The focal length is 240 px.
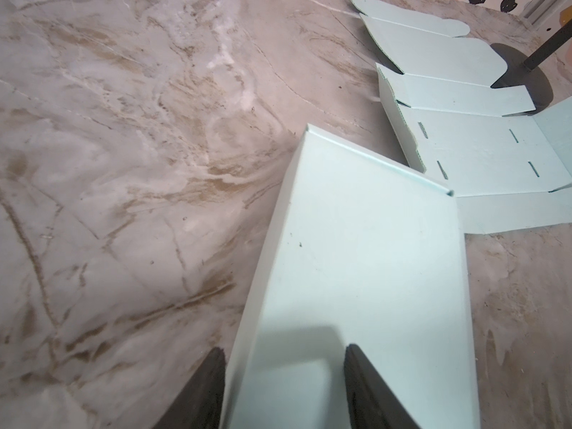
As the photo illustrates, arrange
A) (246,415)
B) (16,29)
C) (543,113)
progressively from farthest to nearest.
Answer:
(543,113)
(16,29)
(246,415)

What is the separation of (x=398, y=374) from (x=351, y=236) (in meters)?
0.058

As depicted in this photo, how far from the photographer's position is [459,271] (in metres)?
0.132

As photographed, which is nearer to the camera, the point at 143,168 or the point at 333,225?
the point at 333,225

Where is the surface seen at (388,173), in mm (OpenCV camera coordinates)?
(61, -22, 144)

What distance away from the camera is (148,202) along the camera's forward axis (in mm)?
142

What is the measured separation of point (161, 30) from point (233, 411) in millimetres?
252

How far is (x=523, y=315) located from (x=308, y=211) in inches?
8.16

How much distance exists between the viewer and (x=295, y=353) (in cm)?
8.9

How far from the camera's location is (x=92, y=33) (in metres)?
0.182

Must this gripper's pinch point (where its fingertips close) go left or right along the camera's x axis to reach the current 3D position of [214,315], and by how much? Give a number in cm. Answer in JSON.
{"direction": "left", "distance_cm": 3.7}

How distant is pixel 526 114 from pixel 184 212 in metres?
0.429

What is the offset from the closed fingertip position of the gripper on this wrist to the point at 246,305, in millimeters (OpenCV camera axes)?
(-20, -8, 40)

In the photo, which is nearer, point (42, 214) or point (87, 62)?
point (42, 214)

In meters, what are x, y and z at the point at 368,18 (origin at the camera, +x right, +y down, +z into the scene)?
(0.103, -0.228, 0.314)

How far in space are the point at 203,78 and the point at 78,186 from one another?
0.116 meters

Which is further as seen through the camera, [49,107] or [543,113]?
[543,113]

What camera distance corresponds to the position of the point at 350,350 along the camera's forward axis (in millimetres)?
87

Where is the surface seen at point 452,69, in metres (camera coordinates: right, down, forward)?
(0.208, -0.169, 0.312)

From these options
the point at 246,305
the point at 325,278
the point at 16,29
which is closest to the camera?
the point at 325,278

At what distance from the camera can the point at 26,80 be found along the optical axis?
152mm

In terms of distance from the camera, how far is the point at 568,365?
182 millimetres

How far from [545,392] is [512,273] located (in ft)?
0.265

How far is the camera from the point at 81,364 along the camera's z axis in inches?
4.10

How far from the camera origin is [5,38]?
6.31 inches

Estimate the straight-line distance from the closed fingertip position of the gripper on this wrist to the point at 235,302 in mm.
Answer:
50

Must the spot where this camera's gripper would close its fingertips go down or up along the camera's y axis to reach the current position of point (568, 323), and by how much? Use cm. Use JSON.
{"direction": "down", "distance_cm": 3.0}
